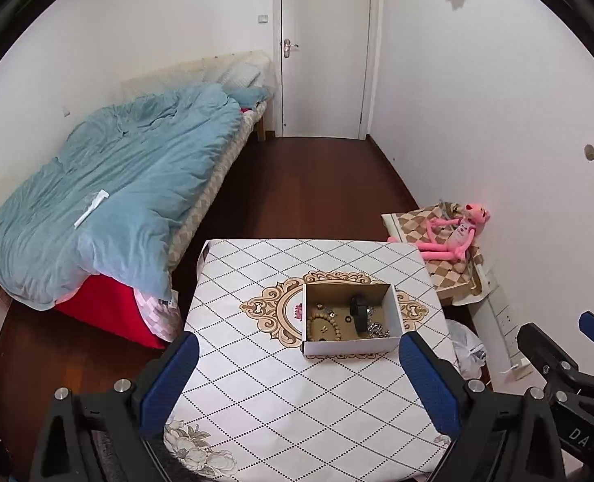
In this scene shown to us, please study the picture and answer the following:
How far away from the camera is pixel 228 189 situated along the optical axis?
5.587 ft

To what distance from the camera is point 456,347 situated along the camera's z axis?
2.235 feet

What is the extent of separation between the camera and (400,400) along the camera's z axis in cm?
36.1

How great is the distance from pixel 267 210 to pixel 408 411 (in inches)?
52.76

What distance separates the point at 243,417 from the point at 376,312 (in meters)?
0.34

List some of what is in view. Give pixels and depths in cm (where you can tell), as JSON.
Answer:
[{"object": "open cardboard box", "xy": [352, 346], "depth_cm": 40.4}, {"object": "wooden bead bracelet", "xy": [326, 328]}, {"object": "blue quilt", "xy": [132, 208], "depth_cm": 52.1}, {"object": "black band", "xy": [358, 310]}, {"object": "shut door", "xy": [324, 57], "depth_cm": 187.7}, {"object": "white diamond-pattern cloth", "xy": [295, 411], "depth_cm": 35.6}]

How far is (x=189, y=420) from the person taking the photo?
32.8 centimetres

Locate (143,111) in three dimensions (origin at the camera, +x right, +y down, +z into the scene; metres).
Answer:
(-1.186, -1.044, 1.495)

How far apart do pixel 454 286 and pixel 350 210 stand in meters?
0.85

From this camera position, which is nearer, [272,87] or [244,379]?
[244,379]

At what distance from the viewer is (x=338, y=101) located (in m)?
2.20

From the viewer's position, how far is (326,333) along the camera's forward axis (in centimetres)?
47.0

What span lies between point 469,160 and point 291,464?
4.045 ft

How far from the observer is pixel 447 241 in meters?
0.96

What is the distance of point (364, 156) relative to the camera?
85.24 inches

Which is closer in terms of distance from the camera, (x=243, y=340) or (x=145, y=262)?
(x=243, y=340)

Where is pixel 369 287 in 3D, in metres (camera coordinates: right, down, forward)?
(0.145, 0.092, 0.480)

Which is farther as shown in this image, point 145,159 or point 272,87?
point 272,87
